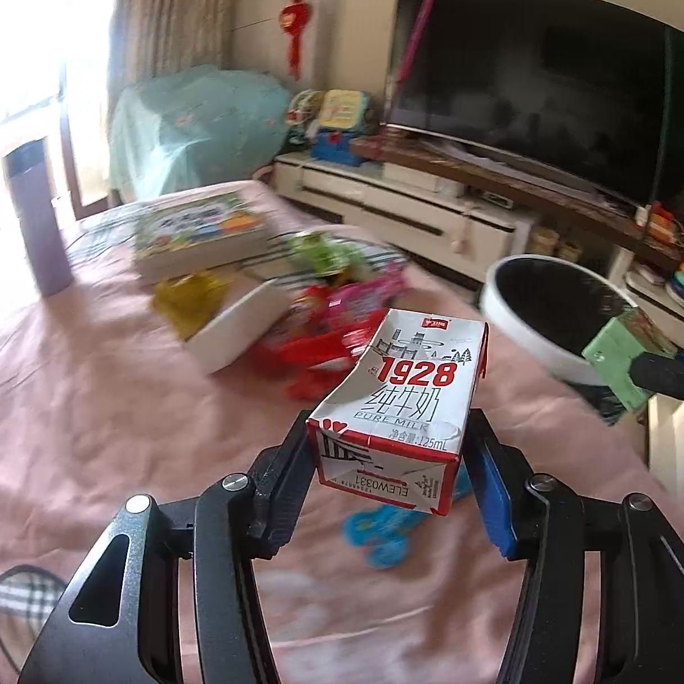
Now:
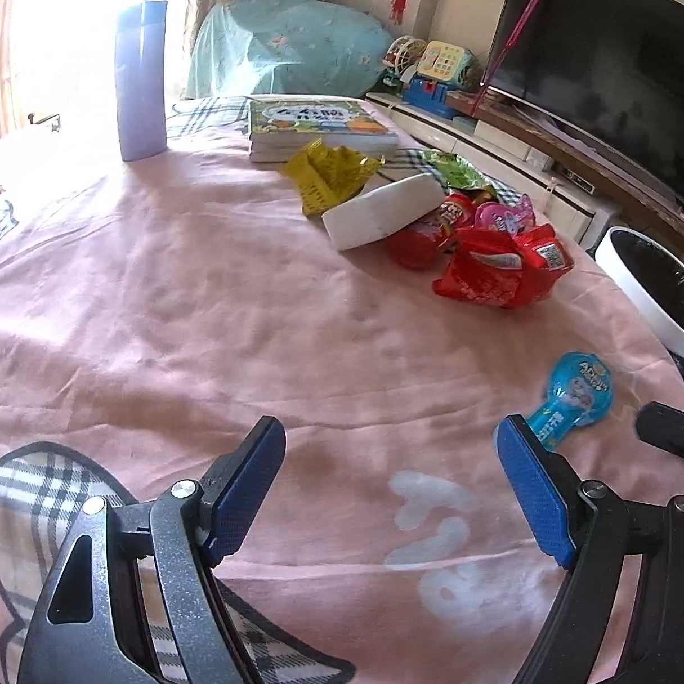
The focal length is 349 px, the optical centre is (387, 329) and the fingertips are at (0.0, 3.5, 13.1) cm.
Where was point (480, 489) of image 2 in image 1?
[334, 580]
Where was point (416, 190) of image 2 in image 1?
[258, 305]
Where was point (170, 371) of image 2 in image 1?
[93, 504]
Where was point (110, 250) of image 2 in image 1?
[38, 399]
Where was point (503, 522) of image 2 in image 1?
[358, 605]
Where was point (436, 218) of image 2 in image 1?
[286, 323]
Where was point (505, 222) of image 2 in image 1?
[364, 302]
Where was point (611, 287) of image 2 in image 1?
[493, 335]
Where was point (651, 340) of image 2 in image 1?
[544, 380]
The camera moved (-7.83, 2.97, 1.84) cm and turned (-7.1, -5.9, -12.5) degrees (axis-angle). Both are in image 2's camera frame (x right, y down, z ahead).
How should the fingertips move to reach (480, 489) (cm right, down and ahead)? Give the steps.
Match in image 1: (334, 580)
Lens distortion: too large to triangulate
Estimated depth ≈ 14.1 cm
Right of the camera ≈ 4.2 cm
Down from the camera ≈ 7.2 cm
From the fingertips = (right, down, depth) - fingertips = (4.2, 7.2, 14.1) - (0.0, 3.5, 13.1) = (4.2, 3.7, 1.0) cm
Is that point where the fingertips would close? no
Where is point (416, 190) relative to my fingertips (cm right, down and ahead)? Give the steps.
Match in image 1: (258, 305)
Lens distortion: too large to triangulate
Estimated depth ≈ 21.8 cm
Right of the camera ≈ 1.9 cm
Down from the camera ≈ -9.2 cm
From the fingertips = (right, down, depth) - fingertips = (1.9, -9.2, 21.8) - (0.0, 3.5, 13.1) = (1.9, -12.7, 8.7) cm
Is that point where the fingertips would close? no
